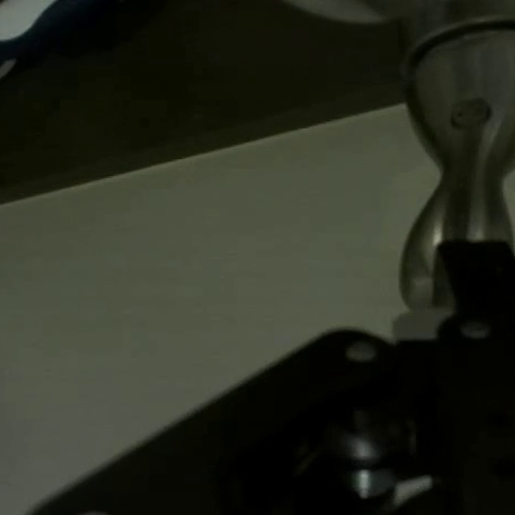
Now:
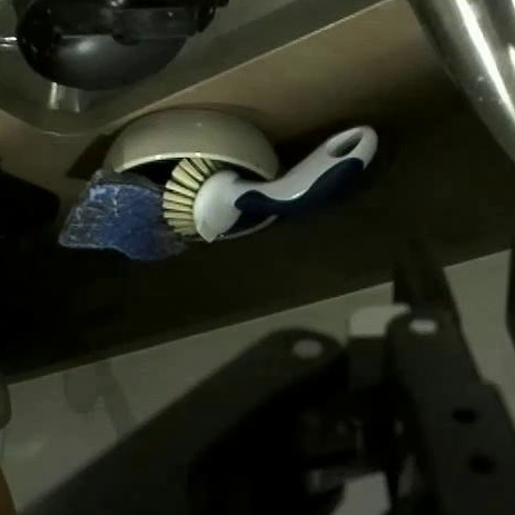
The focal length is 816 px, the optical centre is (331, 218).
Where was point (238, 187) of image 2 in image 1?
out of view
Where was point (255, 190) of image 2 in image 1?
out of view
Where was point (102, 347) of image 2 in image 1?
out of view
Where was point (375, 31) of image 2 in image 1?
out of view
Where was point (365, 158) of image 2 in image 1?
out of view
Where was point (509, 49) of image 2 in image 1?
out of view
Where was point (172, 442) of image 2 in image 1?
on the gripper
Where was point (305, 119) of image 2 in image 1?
out of view
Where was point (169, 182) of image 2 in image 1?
out of view
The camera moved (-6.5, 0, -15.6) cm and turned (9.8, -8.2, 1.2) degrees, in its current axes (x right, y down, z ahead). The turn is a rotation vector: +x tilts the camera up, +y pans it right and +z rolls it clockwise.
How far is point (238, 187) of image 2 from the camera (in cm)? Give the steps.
In image 1: out of view, so can't triangulate
Estimated depth ~ 56.6 cm
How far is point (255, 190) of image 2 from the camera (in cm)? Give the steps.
In image 1: out of view, so can't triangulate
Estimated depth ~ 56.3 cm
